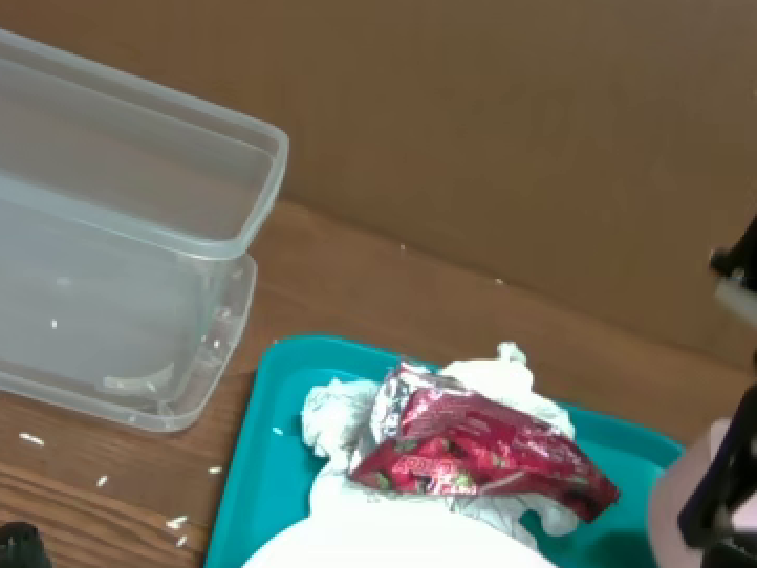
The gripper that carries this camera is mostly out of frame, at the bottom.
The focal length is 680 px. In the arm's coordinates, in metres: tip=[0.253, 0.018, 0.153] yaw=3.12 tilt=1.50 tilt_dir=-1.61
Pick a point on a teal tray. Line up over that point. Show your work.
Teal tray: pixel (607, 558)
Where the gripper would land: below the picture
Gap right in the picture ≈ 0.186 m
Gap up in the picture ≈ 0.180 m
Picture right, in the arm's axes = (cos(yaw), sin(yaw)) = (cos(3.12), sin(3.12)) = (-1.000, 0.022)
Picture up, in the arm's axes = (-sin(yaw), cos(yaw)) = (-0.022, -1.000)
Move = gap right * picture right + gap up * picture up = 0.186 * (-1.000, 0.022) + 0.180 * (-0.022, -1.000) = (-0.190, -0.176) m
Goal = tip + move = (0.253, 0.018) + (-0.190, -0.176) = (0.063, -0.158) m
Distance to move = sqrt((-0.190)^2 + (-0.176)^2) = 0.259 m
Lined up to begin with (within 0.02 m)? 0.259 >= 0.02, so no
